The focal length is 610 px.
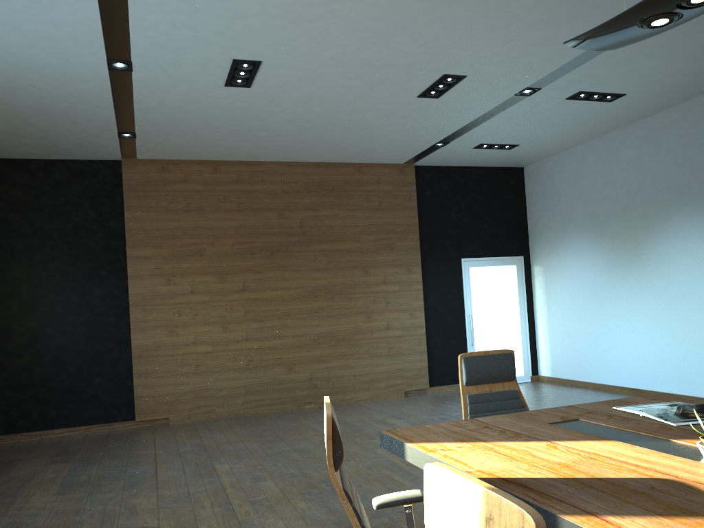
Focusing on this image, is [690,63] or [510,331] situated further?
[510,331]

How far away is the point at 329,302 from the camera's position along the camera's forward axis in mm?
9258

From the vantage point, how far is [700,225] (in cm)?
732

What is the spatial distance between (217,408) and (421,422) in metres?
3.01

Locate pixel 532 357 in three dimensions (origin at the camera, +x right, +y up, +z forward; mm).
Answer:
(3106, -1131, 10483)

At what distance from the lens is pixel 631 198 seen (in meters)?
8.32

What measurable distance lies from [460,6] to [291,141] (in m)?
3.78

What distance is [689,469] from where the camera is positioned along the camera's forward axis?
7.16 ft

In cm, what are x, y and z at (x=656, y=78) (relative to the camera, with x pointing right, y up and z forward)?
(327, 230, 655)

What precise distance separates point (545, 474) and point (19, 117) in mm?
6552

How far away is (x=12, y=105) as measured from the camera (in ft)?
20.2

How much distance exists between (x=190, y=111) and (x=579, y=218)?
5.94 metres

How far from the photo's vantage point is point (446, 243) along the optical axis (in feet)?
33.0

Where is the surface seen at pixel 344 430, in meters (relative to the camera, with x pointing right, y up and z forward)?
(-0.09, -1.65, 7.31)

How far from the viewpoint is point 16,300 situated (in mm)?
7990

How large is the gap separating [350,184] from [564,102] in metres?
3.44

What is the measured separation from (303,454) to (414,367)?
3786 mm

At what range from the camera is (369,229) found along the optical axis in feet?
31.2

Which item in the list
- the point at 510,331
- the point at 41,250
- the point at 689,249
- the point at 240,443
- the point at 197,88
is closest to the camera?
the point at 197,88

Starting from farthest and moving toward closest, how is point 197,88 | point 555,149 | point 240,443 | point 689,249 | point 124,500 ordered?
point 555,149 → point 689,249 → point 240,443 → point 197,88 → point 124,500

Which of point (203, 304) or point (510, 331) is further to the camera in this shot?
point (510, 331)

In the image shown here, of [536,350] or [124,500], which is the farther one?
[536,350]

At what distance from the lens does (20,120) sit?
21.7 ft
